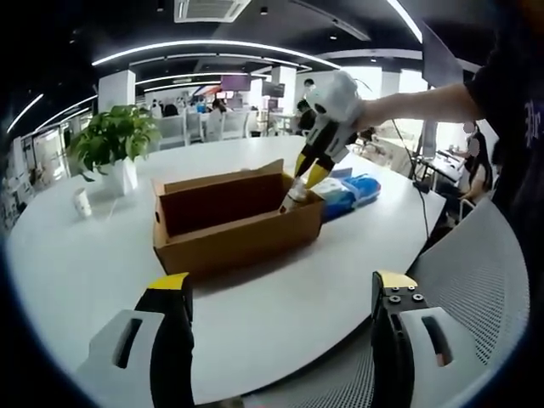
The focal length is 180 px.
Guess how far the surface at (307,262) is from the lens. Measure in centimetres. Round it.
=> 31 centimetres
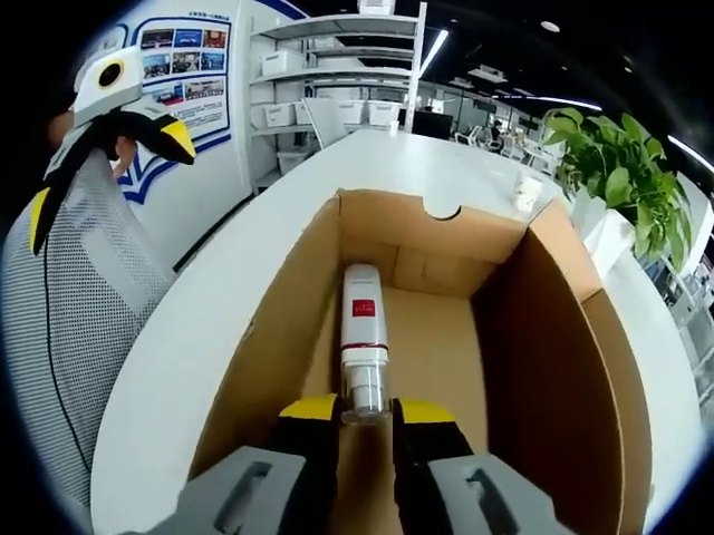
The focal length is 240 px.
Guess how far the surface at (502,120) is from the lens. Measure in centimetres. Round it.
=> 383 centimetres
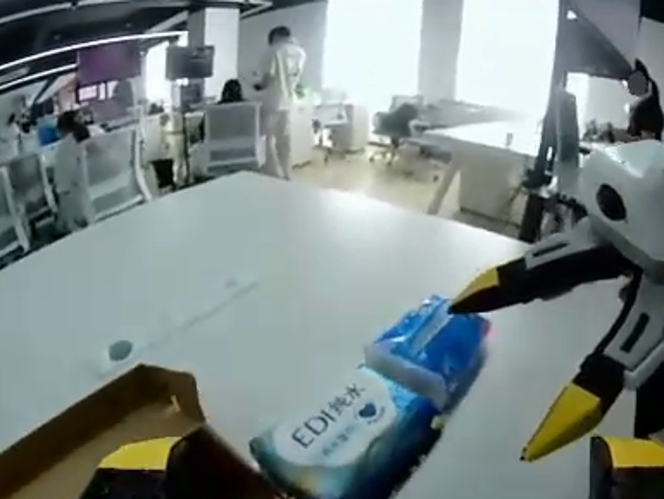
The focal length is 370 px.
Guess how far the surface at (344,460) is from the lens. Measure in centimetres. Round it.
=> 23 centimetres
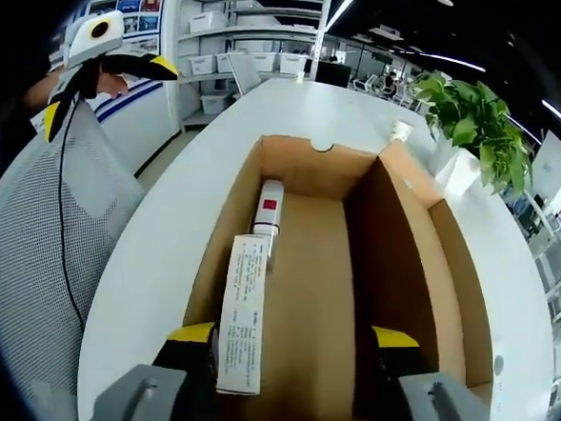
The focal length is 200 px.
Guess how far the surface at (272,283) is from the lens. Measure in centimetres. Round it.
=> 20 centimetres
